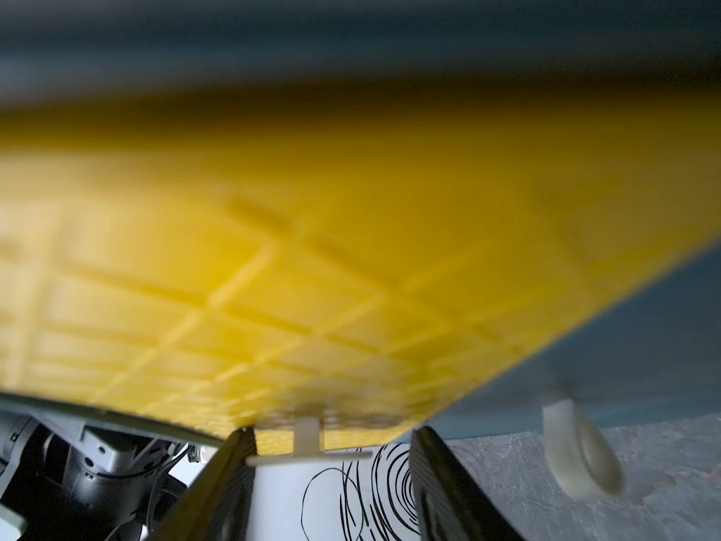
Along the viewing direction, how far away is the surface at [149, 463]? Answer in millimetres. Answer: I'd say 163 mm.
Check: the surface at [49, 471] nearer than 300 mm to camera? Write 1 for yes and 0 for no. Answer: 1
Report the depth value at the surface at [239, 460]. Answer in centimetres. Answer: About 7.9 cm from the camera.
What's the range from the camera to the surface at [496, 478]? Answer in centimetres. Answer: The surface at [496, 478] sits about 37.2 cm away.
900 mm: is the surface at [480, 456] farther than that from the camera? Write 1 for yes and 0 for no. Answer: 0
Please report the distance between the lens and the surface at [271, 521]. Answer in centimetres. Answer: 54.5 cm or so.
